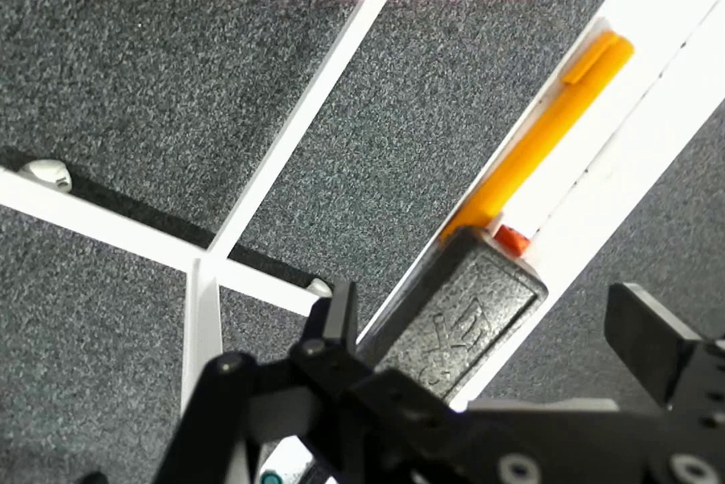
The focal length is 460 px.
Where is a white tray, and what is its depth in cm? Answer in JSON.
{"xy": [627, 169], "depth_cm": 26.6}
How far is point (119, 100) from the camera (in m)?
0.839
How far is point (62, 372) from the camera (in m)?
1.034
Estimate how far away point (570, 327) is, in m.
1.623
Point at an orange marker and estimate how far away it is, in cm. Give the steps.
Position in the image: (544, 135)
Endpoints: (462, 225), (623, 37)
Size in the image = sqrt((623 - 462)^2 + (225 - 37)^2) = 248 px
Actual size ≈ 12.2 cm
Depth = focal length * actual size / size in the image = 460 * 12.2 / 248 = 22.6 cm
